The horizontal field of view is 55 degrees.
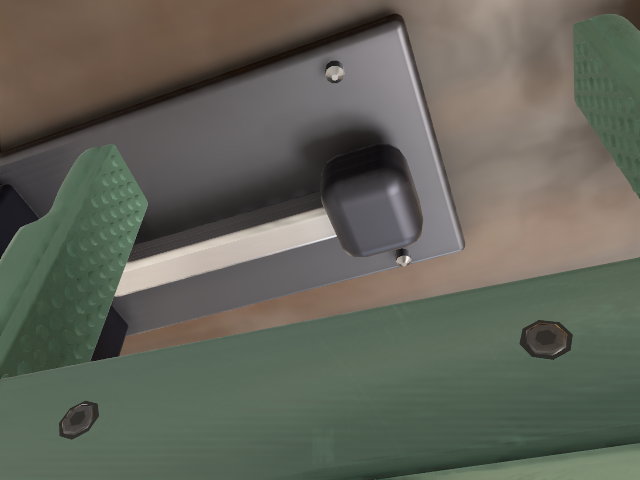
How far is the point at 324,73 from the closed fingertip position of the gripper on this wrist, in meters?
0.053

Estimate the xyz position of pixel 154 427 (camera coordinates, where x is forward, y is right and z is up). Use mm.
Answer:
(64, -17, -20)

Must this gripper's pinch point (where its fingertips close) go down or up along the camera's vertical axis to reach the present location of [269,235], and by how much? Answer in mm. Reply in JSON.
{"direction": "down", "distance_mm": 27}

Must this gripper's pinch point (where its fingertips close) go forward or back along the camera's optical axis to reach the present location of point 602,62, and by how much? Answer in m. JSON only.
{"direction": "back", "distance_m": 0.030}

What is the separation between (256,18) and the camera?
0.195 metres

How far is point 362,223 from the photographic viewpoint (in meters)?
0.198

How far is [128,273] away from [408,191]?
0.105 m

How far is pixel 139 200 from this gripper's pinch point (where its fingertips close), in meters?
0.056

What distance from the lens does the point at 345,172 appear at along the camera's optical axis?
7.69 inches

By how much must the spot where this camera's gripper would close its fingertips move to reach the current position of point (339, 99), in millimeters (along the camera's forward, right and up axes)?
(52, 2, 18)

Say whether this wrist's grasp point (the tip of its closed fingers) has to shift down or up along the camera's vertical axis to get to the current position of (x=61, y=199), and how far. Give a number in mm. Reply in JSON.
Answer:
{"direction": "down", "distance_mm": 20}

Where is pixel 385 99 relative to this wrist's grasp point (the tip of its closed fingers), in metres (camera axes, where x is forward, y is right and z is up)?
(0.052, 0.017, 0.018)

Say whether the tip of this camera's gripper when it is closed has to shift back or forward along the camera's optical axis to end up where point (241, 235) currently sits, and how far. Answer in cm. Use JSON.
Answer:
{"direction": "forward", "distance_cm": 6.0}

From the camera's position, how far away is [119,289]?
0.226 m

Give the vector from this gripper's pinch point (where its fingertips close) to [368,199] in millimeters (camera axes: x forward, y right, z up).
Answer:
(42, 11, -16)

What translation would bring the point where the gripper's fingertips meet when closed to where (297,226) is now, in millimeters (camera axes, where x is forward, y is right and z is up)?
(56, -12, -24)

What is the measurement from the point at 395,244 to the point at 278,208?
1.67 inches

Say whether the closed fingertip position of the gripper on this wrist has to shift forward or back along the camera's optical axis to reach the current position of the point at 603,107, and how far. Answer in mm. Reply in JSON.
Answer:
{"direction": "back", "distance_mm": 27}

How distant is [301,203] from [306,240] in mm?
13

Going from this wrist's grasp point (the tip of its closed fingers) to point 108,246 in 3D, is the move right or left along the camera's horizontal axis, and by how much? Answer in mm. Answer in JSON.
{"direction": "left", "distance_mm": 53}
